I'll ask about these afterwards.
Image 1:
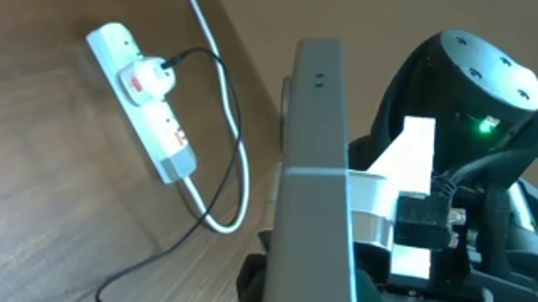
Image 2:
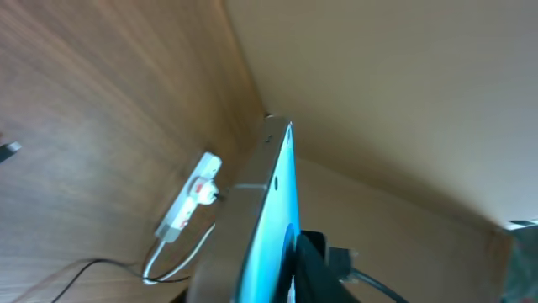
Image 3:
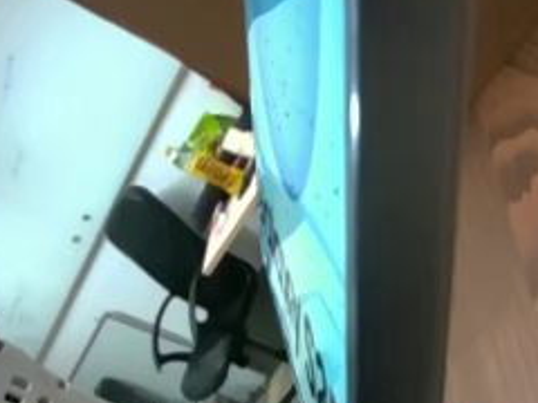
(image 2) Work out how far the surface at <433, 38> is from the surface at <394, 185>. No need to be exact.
about 58 cm
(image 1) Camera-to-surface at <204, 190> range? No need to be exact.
about 74 cm
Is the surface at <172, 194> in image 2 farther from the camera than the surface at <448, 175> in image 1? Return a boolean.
true
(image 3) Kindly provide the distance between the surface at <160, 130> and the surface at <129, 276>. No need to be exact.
about 70 cm
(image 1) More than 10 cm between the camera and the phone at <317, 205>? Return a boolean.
false
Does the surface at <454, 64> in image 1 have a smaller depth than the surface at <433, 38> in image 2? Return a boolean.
true
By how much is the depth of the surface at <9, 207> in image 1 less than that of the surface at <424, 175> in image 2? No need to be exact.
22 cm
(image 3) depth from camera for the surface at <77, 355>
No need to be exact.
about 330 cm
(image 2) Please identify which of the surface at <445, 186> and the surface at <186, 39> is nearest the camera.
the surface at <186, 39>
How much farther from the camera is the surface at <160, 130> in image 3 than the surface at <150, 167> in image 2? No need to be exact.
224 cm
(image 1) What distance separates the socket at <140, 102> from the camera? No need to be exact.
about 64 cm
